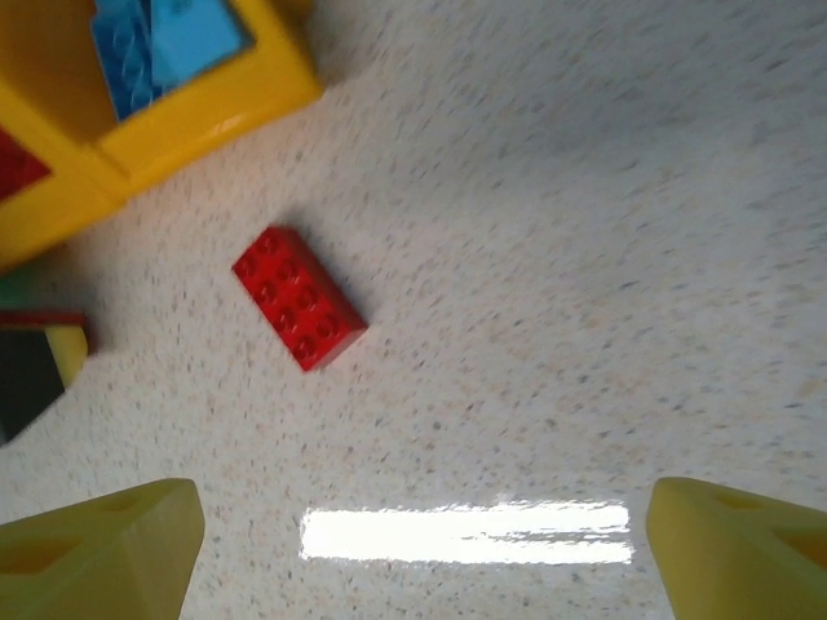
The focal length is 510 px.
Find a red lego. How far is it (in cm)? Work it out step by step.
Location: (314, 319)
Edges: (255, 242), (339, 353)
Span in the image = √((339 - 255)² + (353 - 242)²) = 139 px
Physical span ≈ 6.4 cm
Depth = focal length · physical span / span in the image = 510 · 6.4 / 139 = 23.5 cm
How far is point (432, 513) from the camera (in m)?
0.233
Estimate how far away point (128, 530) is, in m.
0.072
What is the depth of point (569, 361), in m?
0.208
